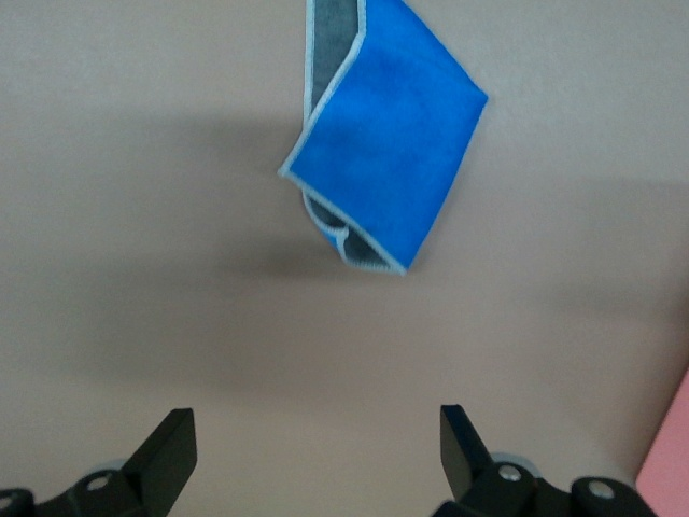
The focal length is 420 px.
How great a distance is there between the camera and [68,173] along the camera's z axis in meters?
0.359

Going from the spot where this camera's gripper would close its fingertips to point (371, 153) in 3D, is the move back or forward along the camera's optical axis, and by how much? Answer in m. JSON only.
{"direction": "forward", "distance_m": 0.159}

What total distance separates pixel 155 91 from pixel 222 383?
0.904 ft

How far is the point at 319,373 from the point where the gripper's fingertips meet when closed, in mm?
244

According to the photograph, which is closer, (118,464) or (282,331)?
(282,331)

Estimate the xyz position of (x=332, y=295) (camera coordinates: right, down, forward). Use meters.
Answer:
(-0.013, 0.032, 0.373)

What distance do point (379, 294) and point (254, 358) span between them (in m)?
0.139

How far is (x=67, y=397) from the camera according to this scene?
0.447 meters

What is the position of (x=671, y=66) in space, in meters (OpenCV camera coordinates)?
(0.224, -0.134, 0.285)

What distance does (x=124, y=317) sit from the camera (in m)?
0.404

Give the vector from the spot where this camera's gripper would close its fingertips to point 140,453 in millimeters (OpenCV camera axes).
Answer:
(-48, -5, -47)

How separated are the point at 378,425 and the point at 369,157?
0.262m

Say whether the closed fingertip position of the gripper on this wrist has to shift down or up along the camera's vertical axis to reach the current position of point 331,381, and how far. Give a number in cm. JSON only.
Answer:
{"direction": "down", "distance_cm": 5.8}

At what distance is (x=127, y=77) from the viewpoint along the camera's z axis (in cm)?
32.7

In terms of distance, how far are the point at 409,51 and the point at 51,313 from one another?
0.412 m

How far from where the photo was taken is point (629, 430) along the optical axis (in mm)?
387

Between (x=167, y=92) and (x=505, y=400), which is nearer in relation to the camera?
(x=167, y=92)

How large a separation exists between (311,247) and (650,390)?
1.082 ft

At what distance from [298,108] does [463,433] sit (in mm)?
270

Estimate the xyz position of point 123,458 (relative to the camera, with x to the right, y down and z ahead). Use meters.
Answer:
(-0.253, 0.224, 0.467)

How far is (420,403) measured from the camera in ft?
1.316

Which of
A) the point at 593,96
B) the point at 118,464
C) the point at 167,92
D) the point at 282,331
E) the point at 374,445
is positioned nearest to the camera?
the point at 593,96

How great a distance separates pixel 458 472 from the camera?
12.5cm

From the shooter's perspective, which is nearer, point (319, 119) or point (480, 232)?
point (319, 119)

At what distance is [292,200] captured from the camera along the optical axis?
34.8cm

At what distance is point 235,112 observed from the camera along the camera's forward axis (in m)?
0.328

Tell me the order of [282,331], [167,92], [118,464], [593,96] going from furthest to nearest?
[118,464], [282,331], [167,92], [593,96]
